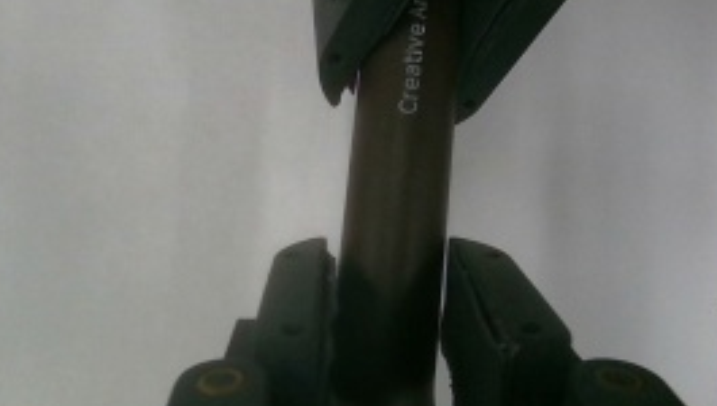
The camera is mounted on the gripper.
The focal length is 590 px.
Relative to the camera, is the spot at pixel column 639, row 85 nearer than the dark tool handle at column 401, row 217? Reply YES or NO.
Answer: NO
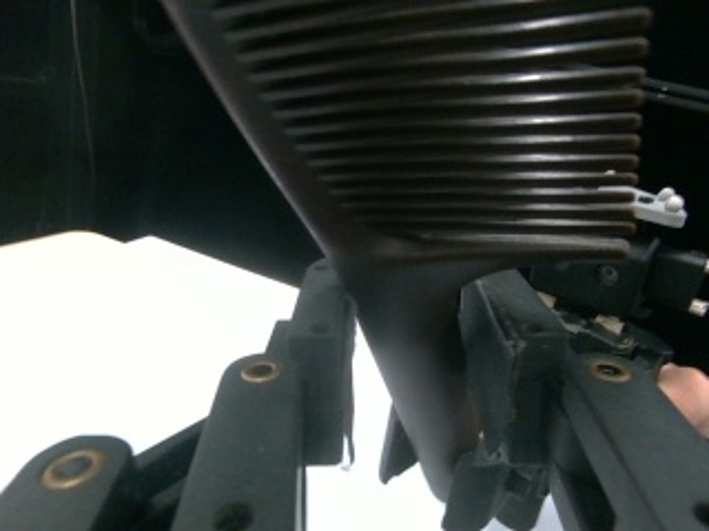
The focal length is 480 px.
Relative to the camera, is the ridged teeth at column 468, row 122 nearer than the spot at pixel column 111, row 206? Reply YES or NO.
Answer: YES
